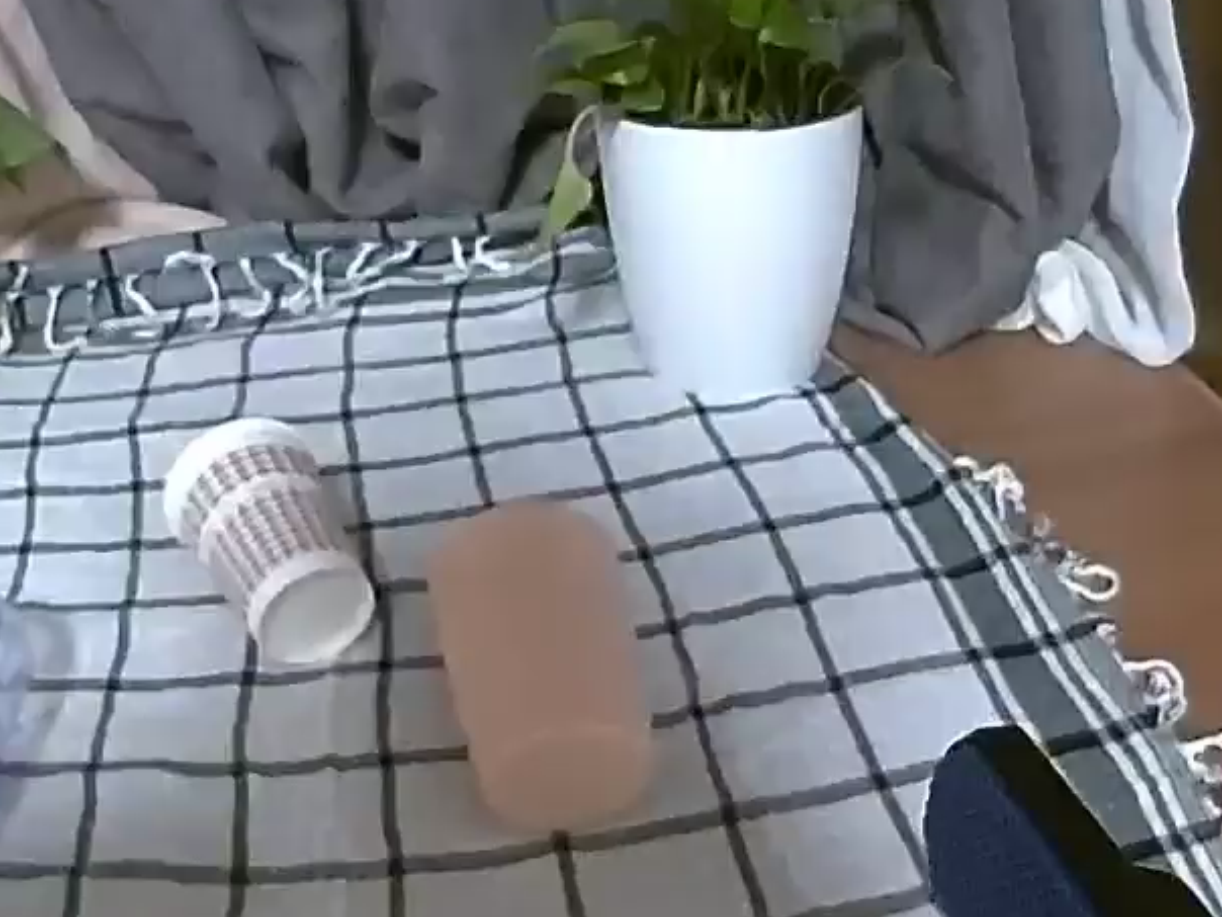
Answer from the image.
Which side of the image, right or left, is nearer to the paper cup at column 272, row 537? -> Left
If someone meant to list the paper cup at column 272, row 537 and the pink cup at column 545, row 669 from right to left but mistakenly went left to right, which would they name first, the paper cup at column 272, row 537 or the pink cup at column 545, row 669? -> The paper cup
